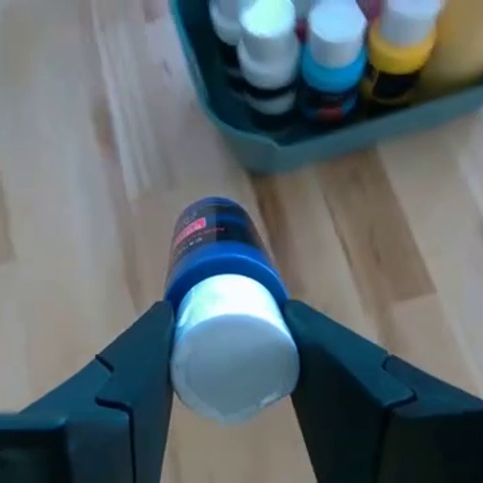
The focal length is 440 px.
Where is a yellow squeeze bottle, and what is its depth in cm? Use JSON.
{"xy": [403, 32], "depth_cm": 21.3}
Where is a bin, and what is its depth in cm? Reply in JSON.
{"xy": [269, 154], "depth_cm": 25.7}
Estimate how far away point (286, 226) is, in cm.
28.9
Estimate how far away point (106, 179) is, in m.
0.33
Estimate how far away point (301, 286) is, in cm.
27.7
